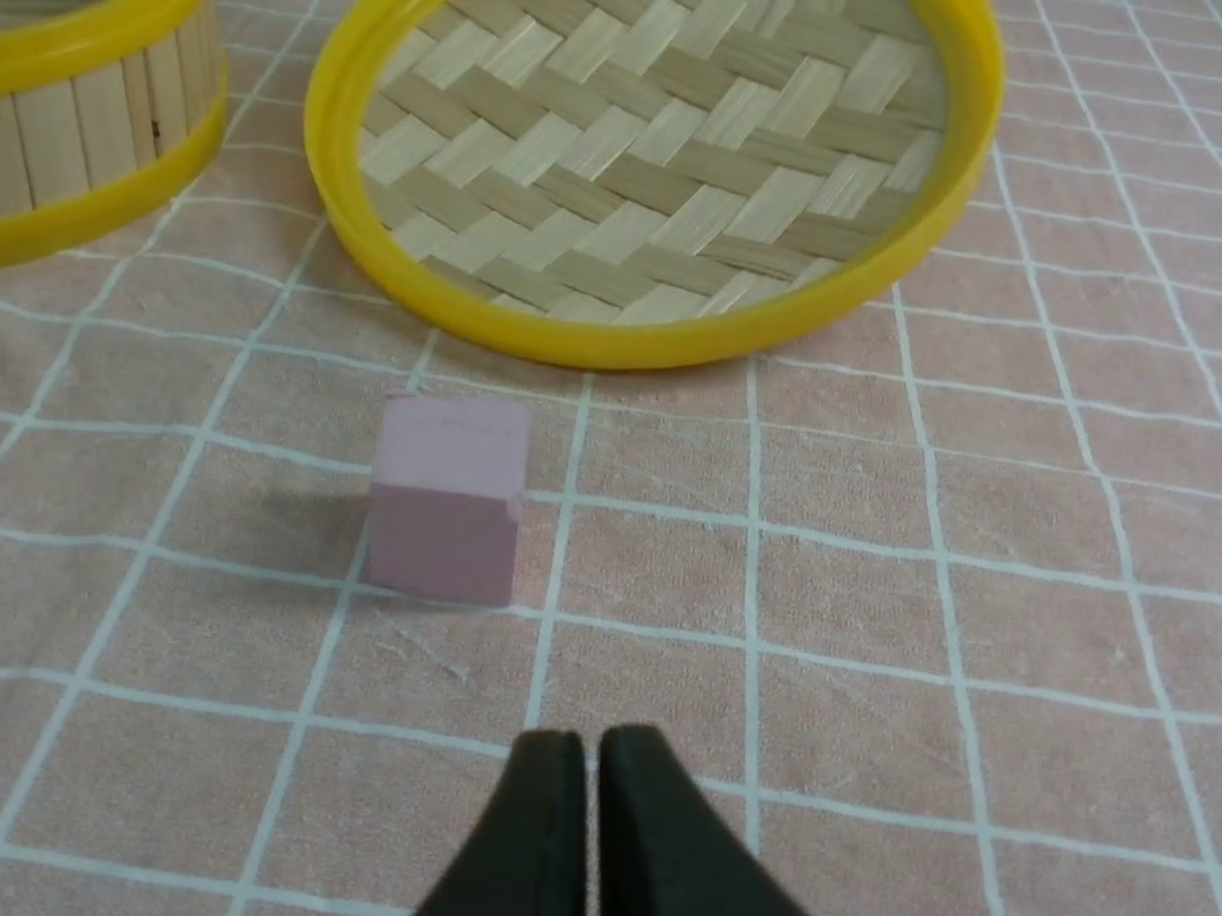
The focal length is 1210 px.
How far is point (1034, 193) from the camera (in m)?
0.466
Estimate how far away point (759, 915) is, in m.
0.081
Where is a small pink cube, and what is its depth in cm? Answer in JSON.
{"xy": [455, 440], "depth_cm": 27.7}
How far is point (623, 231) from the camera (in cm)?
39.1
